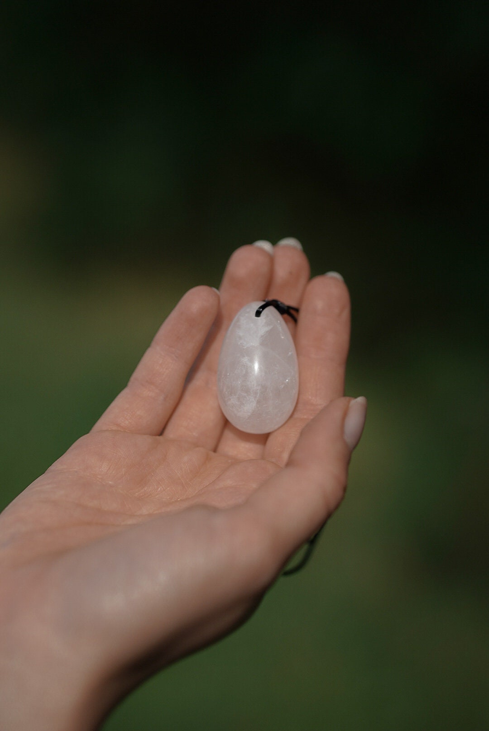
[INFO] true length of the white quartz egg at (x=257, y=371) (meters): 0.041
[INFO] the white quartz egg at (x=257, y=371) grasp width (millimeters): 25
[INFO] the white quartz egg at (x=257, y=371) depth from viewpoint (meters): 0.233
